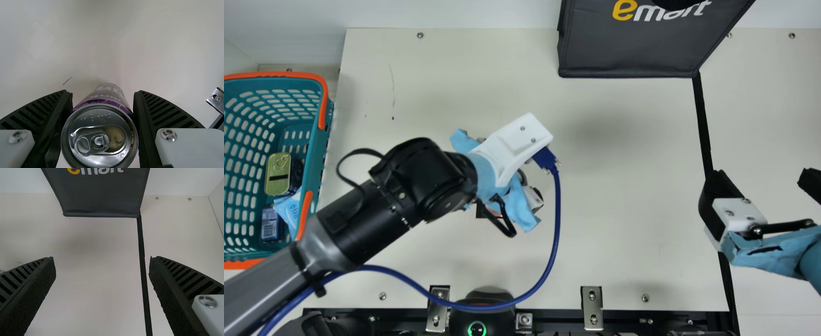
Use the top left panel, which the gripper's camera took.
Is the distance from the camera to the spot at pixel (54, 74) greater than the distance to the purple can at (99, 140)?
Yes.

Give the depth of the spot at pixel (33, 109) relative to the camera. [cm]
About 9.0 centimetres from the camera.

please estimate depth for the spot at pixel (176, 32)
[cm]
That's 26.8 centimetres.

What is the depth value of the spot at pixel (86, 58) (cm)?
26.5 centimetres, roughly.

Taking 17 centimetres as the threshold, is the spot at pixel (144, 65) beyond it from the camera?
Yes.

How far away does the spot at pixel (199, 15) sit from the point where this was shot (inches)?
The depth is 10.6 inches.

